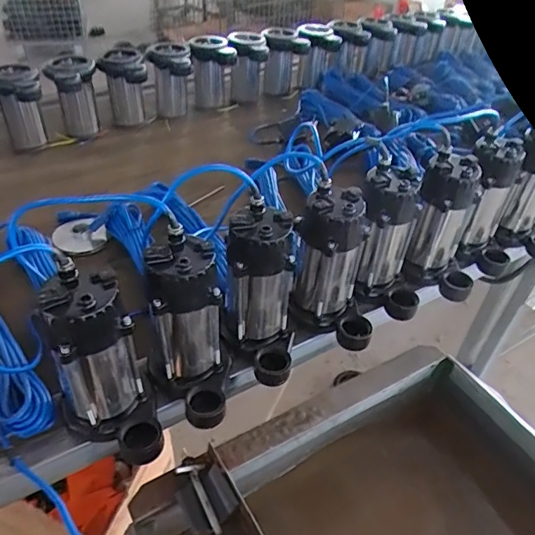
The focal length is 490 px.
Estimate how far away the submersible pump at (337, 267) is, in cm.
77.7
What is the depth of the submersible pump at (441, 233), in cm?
88.5
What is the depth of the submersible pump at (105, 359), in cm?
61.0
